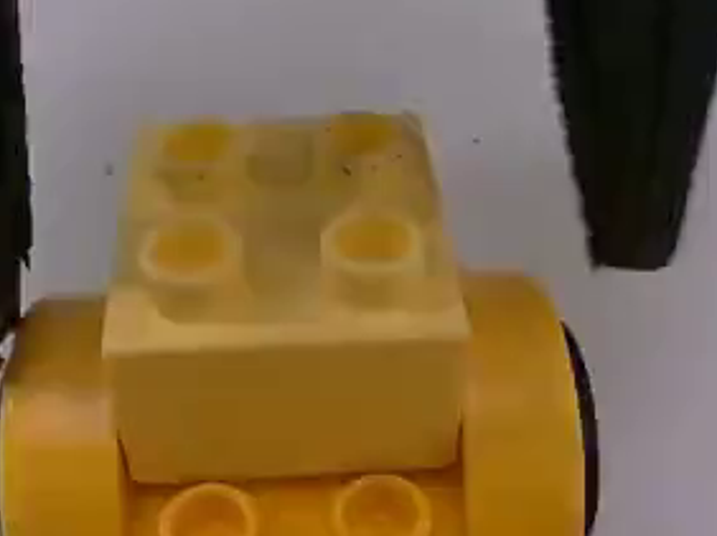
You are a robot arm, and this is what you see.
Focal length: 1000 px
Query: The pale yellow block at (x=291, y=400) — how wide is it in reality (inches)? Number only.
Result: 1.3
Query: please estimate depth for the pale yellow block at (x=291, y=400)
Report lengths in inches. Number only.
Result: 3.5
